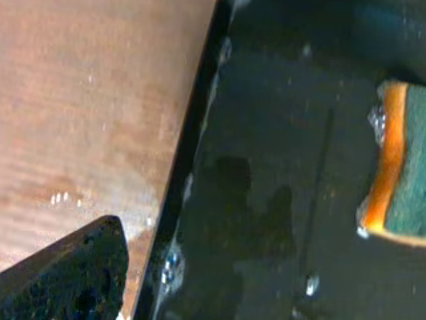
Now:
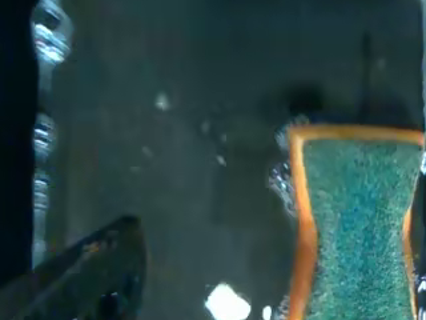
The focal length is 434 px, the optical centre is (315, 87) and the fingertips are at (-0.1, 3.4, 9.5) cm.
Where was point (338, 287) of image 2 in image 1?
[415, 186]
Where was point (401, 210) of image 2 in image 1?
out of view
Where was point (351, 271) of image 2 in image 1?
[422, 180]
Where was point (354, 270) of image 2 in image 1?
[423, 180]
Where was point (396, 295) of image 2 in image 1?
out of view
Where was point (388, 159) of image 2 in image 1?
out of view
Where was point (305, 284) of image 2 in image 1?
[391, 181]
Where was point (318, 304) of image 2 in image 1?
[403, 192]
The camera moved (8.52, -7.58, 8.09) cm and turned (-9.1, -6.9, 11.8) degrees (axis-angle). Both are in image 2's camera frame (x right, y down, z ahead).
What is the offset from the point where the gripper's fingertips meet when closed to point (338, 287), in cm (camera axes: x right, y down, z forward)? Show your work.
Match in image 1: (415, 186)
Lens distortion: small
With the camera's turn undone = (415, 186) rotated by (9.1, 6.9, -11.8) degrees = (481, 90)
Disparity in y = 90 - 287 = -197 px
Pixels from centre = 90 - 87 = 3 px
Depth = (focal length * move down - pixels from centre * move ahead) / disparity = (434 * (-7.58) - 3 * 8.09) / (-197) = (-3289.72 - 24.27) / (-197) = -3313.99 / (-197) = 16.8 cm
Right of the camera = (x - centre x) * depth / focal length = (338 - 315) * 16.8 / 434 = 0.9 cm
Down from the camera = (y - centre y) * depth / focal length = (287 - 87) * 16.8 / 434 = 7.7 cm
Offset = (right, down, depth) - fingertips = (0.9, 7.7, 16.8) - (-0.1, 3.4, 9.5) = (1.0, 4.3, 7.3) cm
Between the fingers? no
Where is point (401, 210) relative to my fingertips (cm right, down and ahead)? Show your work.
Match in image 1: out of view, so can't triangulate
Depth by eye ≈ 16.6 cm
Right of the camera = (x - centre x) * depth / focal length = (401 - 315) * 16.6 / 434 = 3.3 cm
Down from the camera = (y - centre y) * depth / focal length = (210 - 87) * 16.6 / 434 = 4.7 cm
Offset = (right, down, depth) - fingertips = (3.3, 4.7, 16.6) - (-0.1, 3.4, 9.5) = (3.4, 1.3, 7.1) cm
Between the fingers? no
